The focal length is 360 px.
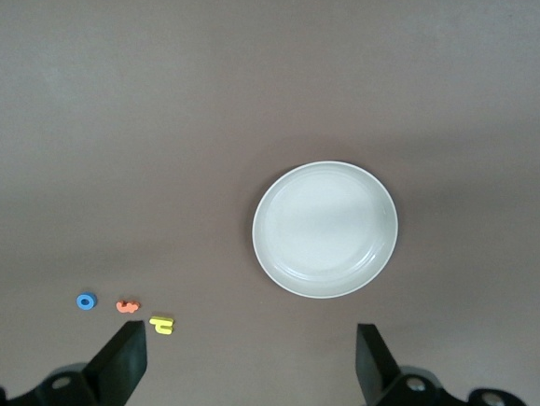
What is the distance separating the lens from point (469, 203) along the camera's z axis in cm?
50.1

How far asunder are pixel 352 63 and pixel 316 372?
470 mm

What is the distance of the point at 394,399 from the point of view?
98 millimetres

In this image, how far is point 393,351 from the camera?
22.39 inches

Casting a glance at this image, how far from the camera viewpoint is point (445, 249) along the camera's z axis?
52.0cm

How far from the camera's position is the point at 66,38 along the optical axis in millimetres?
437

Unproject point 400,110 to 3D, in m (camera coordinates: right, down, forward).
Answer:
(0.171, -0.121, 0.465)

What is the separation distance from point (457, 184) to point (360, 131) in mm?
159

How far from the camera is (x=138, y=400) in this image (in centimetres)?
59.2

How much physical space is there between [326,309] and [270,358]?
124 millimetres

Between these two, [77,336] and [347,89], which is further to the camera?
[77,336]

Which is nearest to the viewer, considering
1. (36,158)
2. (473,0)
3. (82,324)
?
(473,0)

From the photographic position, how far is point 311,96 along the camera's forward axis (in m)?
0.459

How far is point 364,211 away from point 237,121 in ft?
0.691

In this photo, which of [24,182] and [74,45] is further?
[24,182]

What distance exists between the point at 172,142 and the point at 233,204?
11.6 centimetres

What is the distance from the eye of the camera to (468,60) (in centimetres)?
44.8

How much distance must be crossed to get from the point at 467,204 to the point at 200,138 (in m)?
0.382

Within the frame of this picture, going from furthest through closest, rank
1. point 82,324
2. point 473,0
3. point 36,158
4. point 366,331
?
point 82,324, point 36,158, point 473,0, point 366,331

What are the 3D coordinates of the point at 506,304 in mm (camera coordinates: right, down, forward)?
(368, 158, 547)

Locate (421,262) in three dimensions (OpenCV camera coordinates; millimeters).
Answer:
(223, 88, 526)

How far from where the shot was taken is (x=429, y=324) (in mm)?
555
